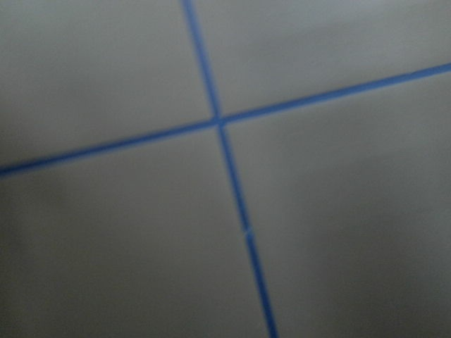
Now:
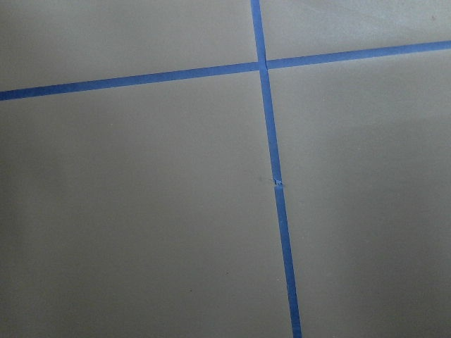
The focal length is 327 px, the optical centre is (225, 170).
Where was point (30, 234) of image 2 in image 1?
[16, 309]
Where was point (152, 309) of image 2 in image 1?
out of view
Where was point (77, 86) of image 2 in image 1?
[43, 163]
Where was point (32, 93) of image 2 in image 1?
[2, 174]
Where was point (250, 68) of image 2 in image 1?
[207, 126]
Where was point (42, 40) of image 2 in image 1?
[5, 123]
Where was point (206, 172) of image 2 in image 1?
[177, 230]
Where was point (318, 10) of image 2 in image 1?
[266, 62]
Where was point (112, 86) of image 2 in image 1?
[77, 159]
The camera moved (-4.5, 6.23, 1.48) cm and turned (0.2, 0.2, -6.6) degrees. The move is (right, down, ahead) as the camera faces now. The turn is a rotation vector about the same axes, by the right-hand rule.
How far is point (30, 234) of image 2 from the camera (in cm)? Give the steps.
In image 1: (16, 309)
Lens distortion: small
Without the rotation = (16, 309) rotated by (-0.2, -0.2, 6.6) degrees = (-1, 286)
Disparity in y = 286 - 234 = 52 px
Pixels from centre = 286 - 170 = 116 px
Depth = (focal length * move down - pixels from centre * move ahead) / disparity = (327 * 6.23 - 116 * 1.48) / 52 = (2037.21 - 171.68) / 52 = 1865.53 / 52 = 35.9 cm
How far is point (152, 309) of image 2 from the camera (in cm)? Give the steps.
In image 1: out of view, so can't triangulate
Depth by eye: about 36.6 cm
